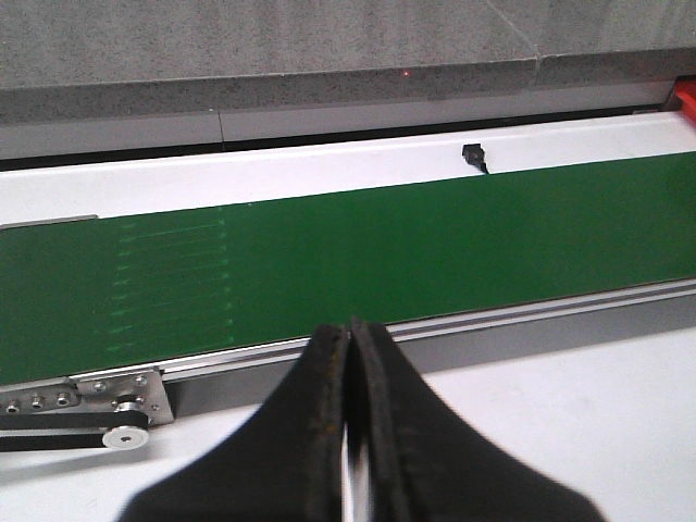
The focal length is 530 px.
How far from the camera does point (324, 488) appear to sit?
0.202 ft

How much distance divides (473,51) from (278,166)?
0.265 metres

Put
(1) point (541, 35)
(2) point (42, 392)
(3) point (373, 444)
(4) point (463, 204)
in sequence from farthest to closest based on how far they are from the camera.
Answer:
1. (1) point (541, 35)
2. (4) point (463, 204)
3. (2) point (42, 392)
4. (3) point (373, 444)

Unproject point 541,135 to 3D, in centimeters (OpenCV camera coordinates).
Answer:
(24.3, -12.9, 67.9)

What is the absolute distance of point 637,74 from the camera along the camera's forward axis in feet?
2.191

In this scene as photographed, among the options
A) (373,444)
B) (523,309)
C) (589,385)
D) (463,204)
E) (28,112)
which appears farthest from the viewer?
(28,112)

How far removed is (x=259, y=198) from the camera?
573mm

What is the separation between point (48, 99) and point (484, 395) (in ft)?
1.648

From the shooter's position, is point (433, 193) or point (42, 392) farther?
point (433, 193)

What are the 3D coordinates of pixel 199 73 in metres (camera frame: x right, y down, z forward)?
(-0.158, -0.173, 0.566)

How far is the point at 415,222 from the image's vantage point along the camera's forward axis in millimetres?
447

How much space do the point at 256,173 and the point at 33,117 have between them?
0.762 feet

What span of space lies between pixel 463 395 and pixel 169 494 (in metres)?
0.380

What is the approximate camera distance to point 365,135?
2.170 feet

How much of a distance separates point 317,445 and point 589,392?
1.325 feet

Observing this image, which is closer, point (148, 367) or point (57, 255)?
point (148, 367)

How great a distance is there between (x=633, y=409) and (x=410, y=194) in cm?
24.1

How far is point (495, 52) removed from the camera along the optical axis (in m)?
0.627

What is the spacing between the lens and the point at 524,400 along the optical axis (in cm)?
40.8

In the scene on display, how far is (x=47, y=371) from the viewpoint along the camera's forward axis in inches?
13.23

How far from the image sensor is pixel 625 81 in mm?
672

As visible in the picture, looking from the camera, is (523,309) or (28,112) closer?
(523,309)

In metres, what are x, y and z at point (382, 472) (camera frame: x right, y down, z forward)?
(0.004, 0.030, 0.069)
